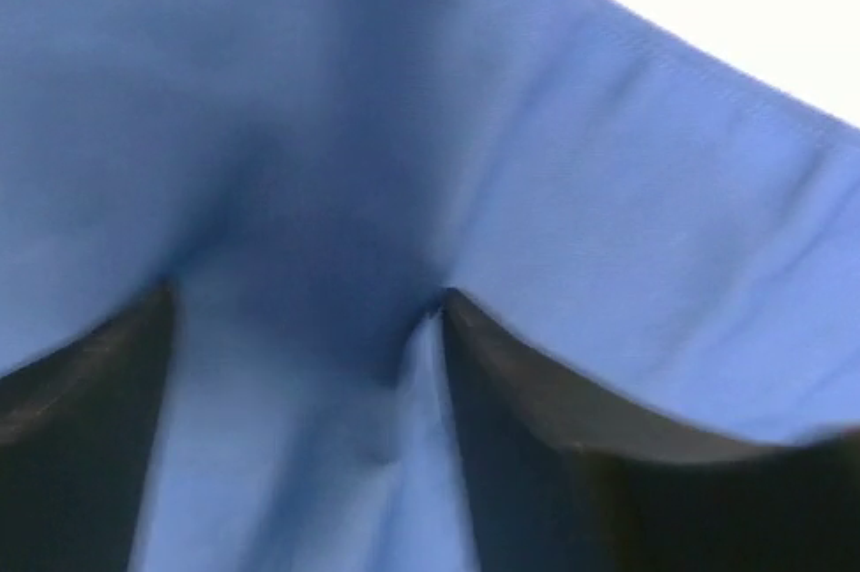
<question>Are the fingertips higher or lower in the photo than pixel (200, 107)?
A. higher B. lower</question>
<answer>B. lower</answer>
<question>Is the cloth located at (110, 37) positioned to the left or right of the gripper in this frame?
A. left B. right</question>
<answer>A. left</answer>
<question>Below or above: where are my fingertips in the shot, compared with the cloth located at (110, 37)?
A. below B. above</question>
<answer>A. below</answer>
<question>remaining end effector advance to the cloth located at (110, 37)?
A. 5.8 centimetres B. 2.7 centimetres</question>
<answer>B. 2.7 centimetres</answer>
